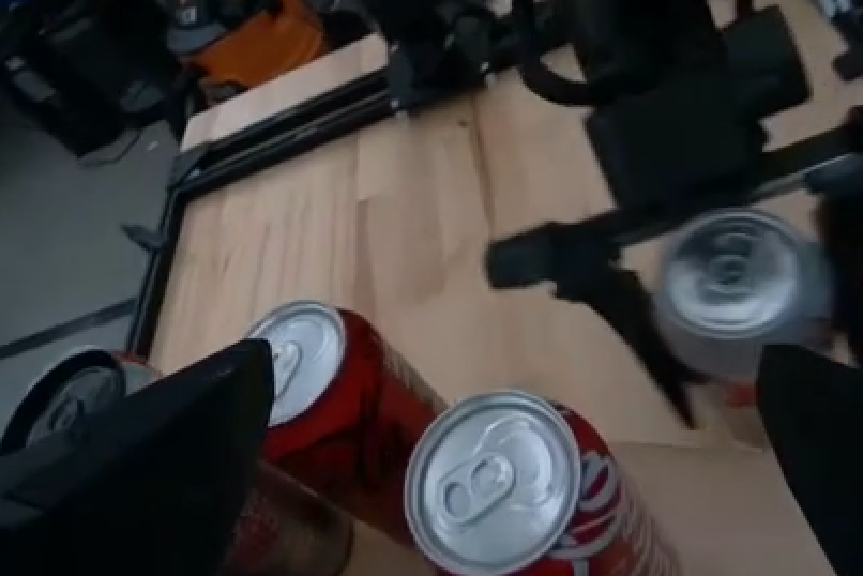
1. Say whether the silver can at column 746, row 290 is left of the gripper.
No.
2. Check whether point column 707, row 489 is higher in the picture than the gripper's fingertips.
No.
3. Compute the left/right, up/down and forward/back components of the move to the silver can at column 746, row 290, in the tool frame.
Right: 9.1 cm, down: 3.9 cm and forward: 12.9 cm.
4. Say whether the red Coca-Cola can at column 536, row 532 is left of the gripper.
No.
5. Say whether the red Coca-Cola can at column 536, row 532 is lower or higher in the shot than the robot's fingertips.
Lower.
